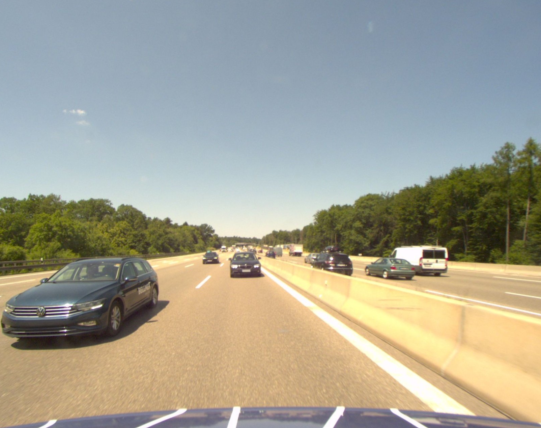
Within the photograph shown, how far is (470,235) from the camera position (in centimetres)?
8003

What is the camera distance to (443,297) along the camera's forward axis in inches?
506

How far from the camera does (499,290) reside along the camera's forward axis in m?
16.2

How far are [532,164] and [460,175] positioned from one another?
21.5 metres

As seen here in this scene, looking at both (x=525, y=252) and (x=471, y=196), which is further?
(x=471, y=196)

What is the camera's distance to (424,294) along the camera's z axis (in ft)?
44.3

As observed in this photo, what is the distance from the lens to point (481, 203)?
70.5 metres

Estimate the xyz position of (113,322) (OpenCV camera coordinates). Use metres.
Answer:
(-2.91, 1.99, 5.14)

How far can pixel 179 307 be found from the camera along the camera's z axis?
8.58 meters

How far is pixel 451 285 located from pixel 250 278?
36.1 ft

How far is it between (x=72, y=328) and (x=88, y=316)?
0.30 m

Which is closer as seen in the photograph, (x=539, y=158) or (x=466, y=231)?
(x=539, y=158)

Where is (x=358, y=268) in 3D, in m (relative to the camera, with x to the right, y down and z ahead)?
(4.69, 3.13, 17.49)

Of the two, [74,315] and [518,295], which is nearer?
[74,315]

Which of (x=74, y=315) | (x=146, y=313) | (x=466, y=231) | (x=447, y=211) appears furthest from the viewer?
(x=466, y=231)

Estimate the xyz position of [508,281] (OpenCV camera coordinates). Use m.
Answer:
(15.23, 4.58, 21.52)

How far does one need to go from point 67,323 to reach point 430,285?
700 inches

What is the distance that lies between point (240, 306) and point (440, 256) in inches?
685

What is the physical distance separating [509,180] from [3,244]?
82081 millimetres

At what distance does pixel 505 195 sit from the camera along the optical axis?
211 ft

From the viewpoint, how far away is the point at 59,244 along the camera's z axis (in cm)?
3813

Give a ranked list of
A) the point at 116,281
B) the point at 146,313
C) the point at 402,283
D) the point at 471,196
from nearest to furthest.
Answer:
the point at 116,281 < the point at 146,313 < the point at 402,283 < the point at 471,196

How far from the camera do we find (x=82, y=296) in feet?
16.7
